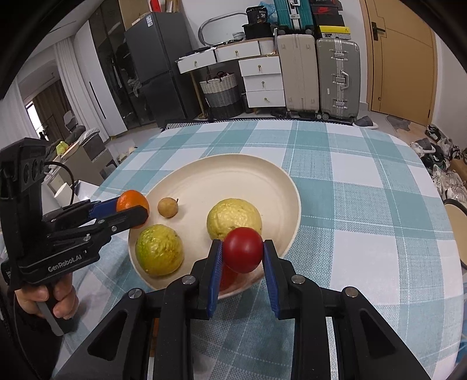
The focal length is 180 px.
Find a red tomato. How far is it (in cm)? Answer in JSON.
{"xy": [242, 245], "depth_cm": 10.9}
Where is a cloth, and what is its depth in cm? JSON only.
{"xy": [375, 230], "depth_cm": 15.3}
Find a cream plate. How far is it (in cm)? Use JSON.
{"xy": [206, 181], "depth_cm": 25.0}
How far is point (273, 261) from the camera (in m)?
0.10
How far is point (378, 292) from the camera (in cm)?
11.1
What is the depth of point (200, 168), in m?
0.26
